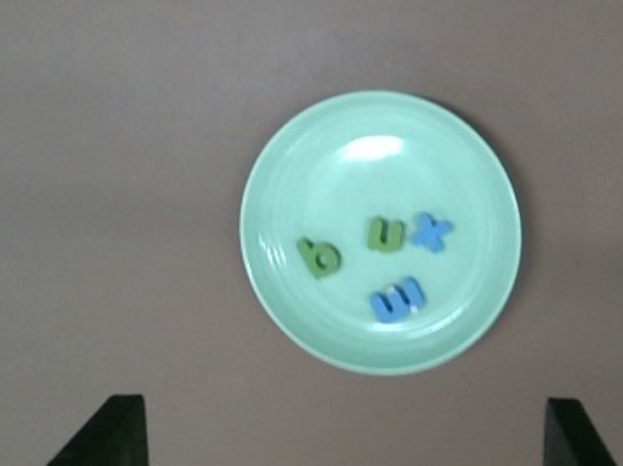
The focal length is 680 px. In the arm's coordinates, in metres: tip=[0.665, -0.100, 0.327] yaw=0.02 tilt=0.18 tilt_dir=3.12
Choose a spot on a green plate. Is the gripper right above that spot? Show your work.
Green plate: at (496, 208)
Spot straight below the gripper: (455, 230)
Gap right in the image ≈ 0.029 m
Gap up in the image ≈ 0.017 m
Image right, in the arm's axes = (cos(yaw), sin(yaw)) = (cos(0.02), sin(0.02)) = (1.000, 0.020)
Image up, in the arm's axes = (-sin(yaw), cos(yaw)) = (-0.020, 1.000)
Move = gap right × image right + gap up × image up = 0.029 × (1.000, 0.020) + 0.017 × (-0.020, 1.000) = (0.029, 0.018) m
Target = tip + move = (0.665, -0.100) + (0.029, 0.018) = (0.694, -0.082) m
Distance to move = √(0.029² + 0.018²) = 0.034 m
Lined up (within 0.02 m)? 0.034 ≥ 0.02, so no
